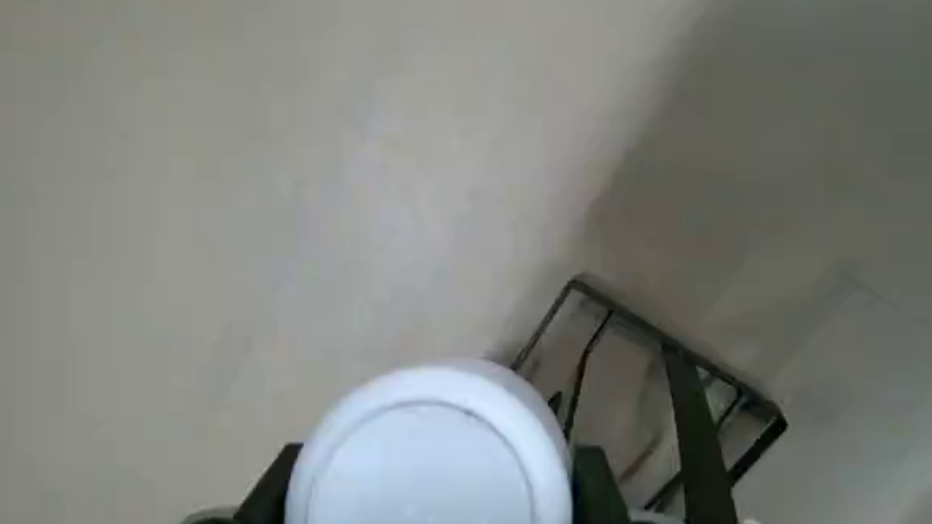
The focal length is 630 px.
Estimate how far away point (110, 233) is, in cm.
37.7
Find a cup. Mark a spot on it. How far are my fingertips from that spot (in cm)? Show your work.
Where the fingertips would meet: at (447, 470), depth ~ 15.6 cm
Cup: at (429, 499), depth ~ 12.1 cm
Ahead = object depth - fingertip depth = 12.1 - 15.6 = -3.5 cm
Right of the fingertips ~ -0.2 cm
Down from the fingertips ~ -0.5 cm
Distance = sqrt(ahead**2 + right**2 + down**2) = sqrt((-3.5)**2 + (-0.2)**2 + (-0.5)**2) = 3.5 cm
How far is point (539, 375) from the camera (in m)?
0.346
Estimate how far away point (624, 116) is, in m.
0.309
